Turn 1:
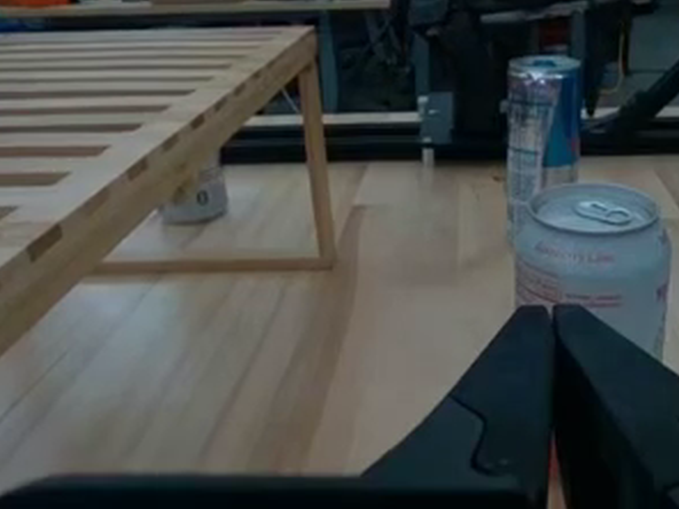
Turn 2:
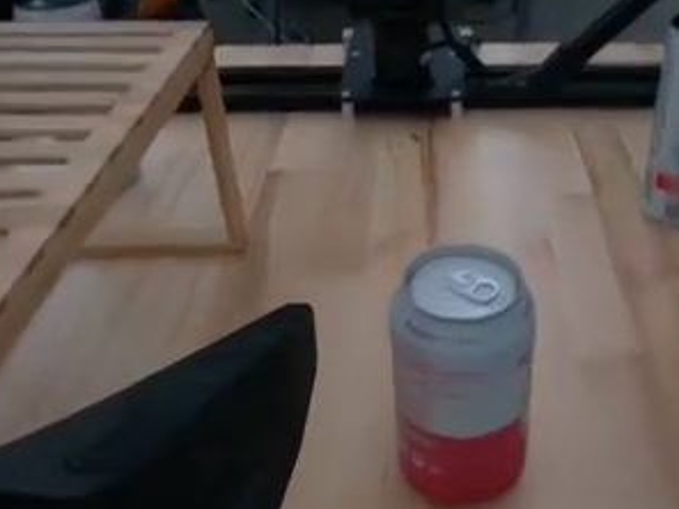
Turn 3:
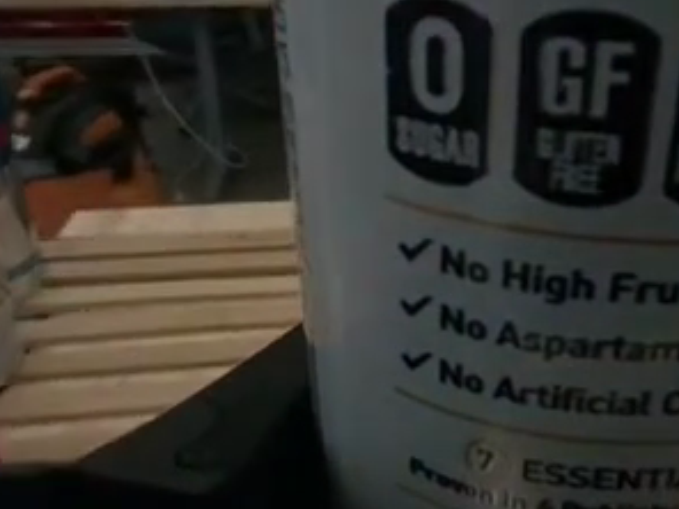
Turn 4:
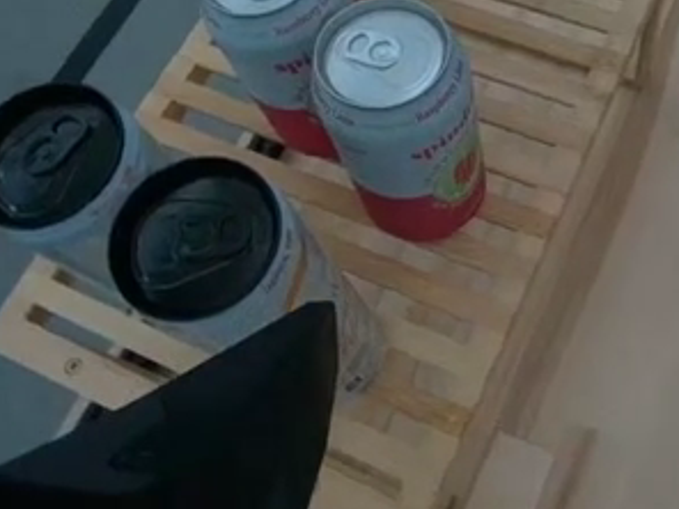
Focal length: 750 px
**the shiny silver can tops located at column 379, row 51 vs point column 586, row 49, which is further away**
point column 586, row 49

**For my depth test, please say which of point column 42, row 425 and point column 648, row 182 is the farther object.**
point column 42, row 425

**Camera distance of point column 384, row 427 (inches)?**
13.8 inches

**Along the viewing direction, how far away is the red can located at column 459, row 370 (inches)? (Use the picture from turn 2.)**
12.2 inches

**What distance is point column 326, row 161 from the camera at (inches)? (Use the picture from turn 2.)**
26.8 inches

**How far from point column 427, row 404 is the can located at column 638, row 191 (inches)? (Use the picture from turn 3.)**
1.0 inches

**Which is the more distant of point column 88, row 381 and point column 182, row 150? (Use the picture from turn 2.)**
point column 182, row 150

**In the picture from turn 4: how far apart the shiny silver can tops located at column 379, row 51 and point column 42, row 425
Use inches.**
56.7 inches

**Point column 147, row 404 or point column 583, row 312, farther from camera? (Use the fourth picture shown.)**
point column 583, row 312

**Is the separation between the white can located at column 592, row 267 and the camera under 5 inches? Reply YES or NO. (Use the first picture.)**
NO

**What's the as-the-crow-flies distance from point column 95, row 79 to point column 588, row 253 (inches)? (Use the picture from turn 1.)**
9.4 inches

